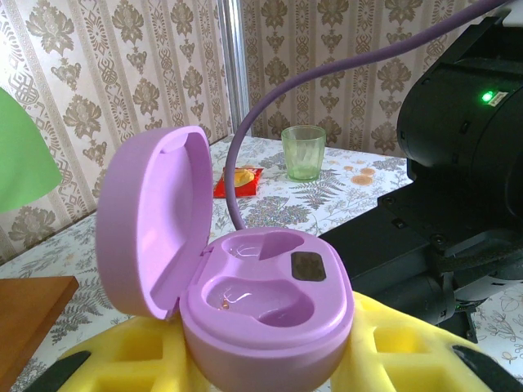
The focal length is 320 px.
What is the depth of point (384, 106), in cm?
70.8
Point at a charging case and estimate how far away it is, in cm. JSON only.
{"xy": [265, 306], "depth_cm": 7.1}
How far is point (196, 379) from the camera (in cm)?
6.7
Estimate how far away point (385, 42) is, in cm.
64.8
